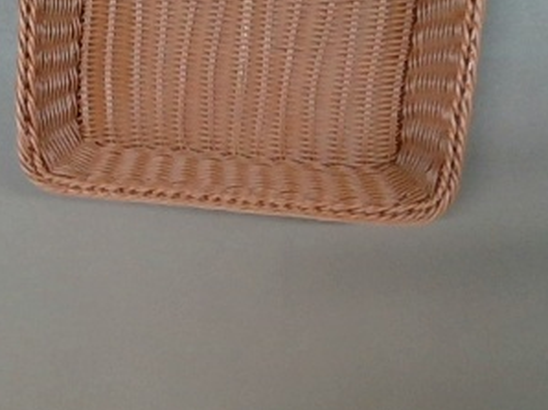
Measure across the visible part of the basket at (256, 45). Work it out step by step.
Actual span ~ 34.2 cm
Opposite edges: (20, 25), (474, 63)
Apparent span = sqrt((474 - 20)**2 + (63 - 25)**2) = 456 px
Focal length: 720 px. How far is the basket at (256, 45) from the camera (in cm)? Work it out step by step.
Depth = focal length * actual span / apparent span = 720 * 34.2 / 456 = 54.0 cm
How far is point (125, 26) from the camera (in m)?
0.593
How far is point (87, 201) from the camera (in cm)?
62.2
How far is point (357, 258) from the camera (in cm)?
62.3
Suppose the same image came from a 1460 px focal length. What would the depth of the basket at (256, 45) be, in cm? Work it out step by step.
Depth = focal length * actual span / apparent span = 1460 * 34.2 / 456 = 109.5 cm
